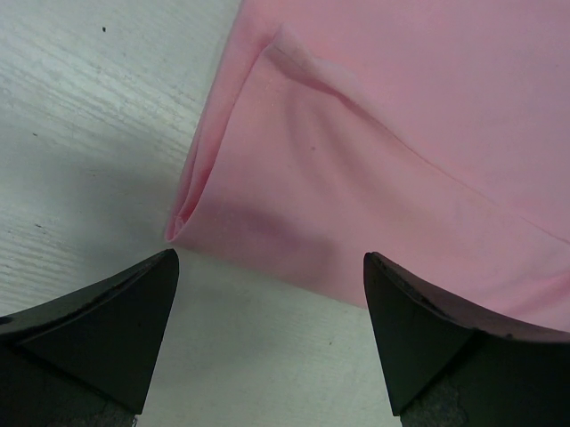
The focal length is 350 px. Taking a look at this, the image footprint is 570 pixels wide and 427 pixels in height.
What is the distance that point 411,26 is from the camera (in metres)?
0.190

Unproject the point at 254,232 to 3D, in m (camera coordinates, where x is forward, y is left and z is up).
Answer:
(0.175, 0.014, -0.008)

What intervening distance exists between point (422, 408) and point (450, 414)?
14 millimetres

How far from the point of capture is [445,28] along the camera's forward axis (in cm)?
19.9

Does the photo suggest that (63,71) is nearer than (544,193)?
Yes

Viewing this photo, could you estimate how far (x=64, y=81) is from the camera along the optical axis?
0.134 metres

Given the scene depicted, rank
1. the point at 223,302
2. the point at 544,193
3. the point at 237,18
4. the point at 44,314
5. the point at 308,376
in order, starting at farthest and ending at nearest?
the point at 544,193 → the point at 308,376 → the point at 223,302 → the point at 237,18 → the point at 44,314

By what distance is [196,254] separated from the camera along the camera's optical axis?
0.545ft

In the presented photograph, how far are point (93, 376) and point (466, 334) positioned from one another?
0.278ft

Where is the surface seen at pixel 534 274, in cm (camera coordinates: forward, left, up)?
(27.1, -19.7, -4.5)

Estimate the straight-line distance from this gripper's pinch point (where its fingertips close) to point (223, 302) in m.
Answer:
0.044

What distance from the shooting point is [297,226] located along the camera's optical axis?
18.4 cm

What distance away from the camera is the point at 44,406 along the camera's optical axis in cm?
6.9

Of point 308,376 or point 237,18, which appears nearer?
point 237,18

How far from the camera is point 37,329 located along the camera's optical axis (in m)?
0.068

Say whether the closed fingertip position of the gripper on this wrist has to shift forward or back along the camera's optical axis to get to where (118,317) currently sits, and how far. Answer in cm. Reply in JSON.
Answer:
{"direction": "back", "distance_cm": 5.3}

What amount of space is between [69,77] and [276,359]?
16.6cm

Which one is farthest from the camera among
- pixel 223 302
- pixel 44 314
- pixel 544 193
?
pixel 544 193

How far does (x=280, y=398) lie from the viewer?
19.9 cm

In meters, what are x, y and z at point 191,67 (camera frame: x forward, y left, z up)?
(0.151, 0.040, 0.065)

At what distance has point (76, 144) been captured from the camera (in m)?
0.139

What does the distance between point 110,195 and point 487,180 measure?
0.228 m

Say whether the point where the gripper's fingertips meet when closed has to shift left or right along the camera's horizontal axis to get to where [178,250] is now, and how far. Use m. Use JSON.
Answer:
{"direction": "left", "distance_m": 0.044}

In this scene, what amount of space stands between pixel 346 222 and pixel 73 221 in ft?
0.436

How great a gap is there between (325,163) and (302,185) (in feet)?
0.057

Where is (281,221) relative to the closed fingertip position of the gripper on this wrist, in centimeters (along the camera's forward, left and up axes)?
(3.1, -0.4, 1.5)
